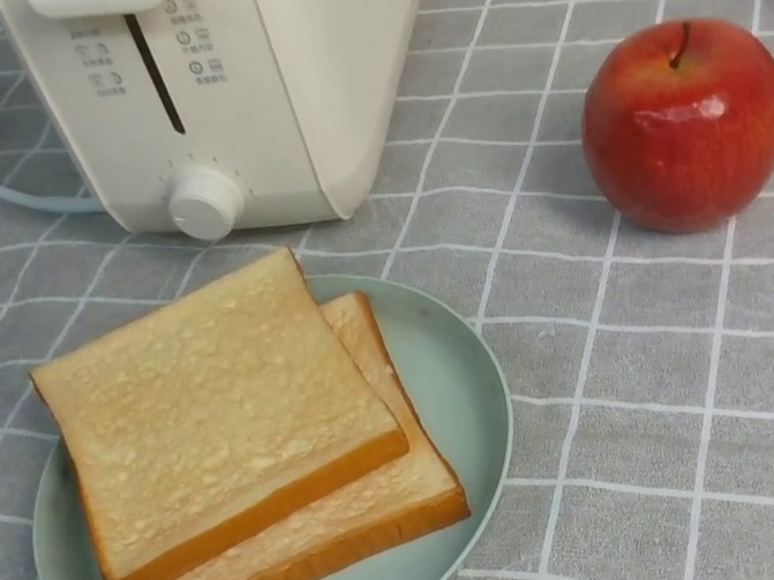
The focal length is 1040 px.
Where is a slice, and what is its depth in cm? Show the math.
Position in the image: (224, 416)
Endpoints: (79, 488), (341, 344)
Size in pixels = sqrt((341 - 79)^2 + (488 - 344)^2) = 299 px
True size: about 10.9 cm
Distance = focal length * true size / size in pixels = 1040 * 10.9 / 299 = 37.9 cm
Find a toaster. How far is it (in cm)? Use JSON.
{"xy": [213, 91], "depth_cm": 42.2}
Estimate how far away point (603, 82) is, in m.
0.41
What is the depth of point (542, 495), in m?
0.38
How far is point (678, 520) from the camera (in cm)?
36.0
